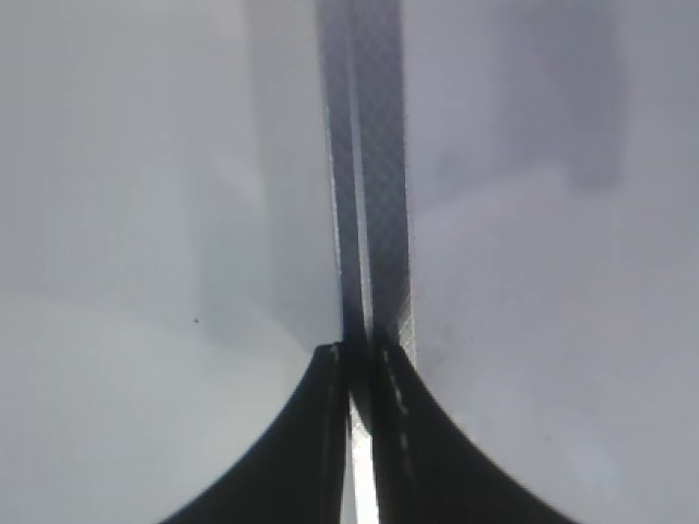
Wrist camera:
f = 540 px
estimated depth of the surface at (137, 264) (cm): 11.7
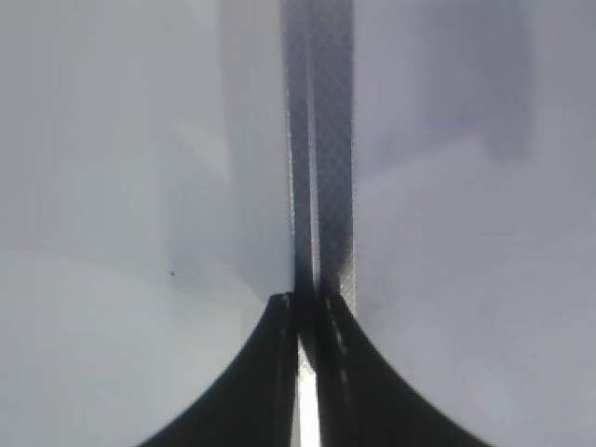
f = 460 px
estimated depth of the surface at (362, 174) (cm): 11.4
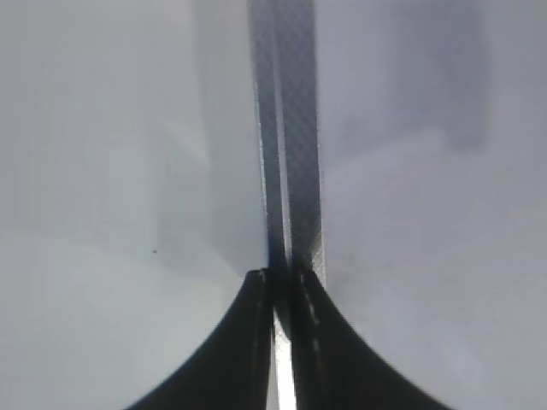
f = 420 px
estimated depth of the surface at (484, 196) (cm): 11.5
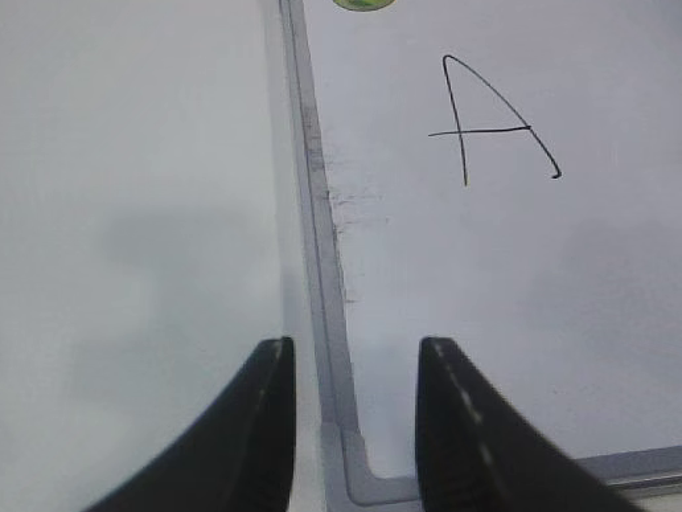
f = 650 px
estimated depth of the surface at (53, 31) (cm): 49.5
